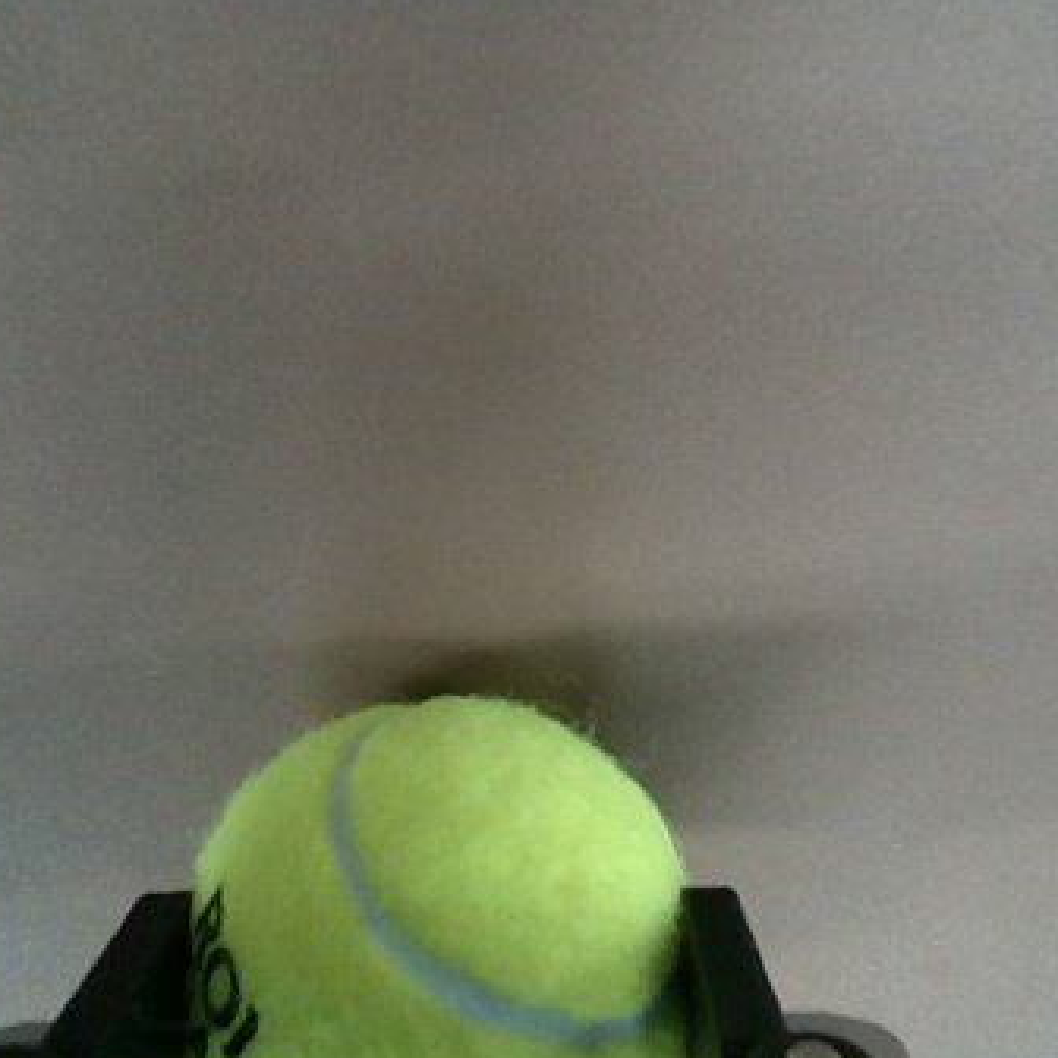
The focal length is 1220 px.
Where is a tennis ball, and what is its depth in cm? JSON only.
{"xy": [436, 1024], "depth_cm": 12.4}
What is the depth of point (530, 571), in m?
0.162
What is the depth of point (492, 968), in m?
0.127
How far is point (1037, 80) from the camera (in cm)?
13.0
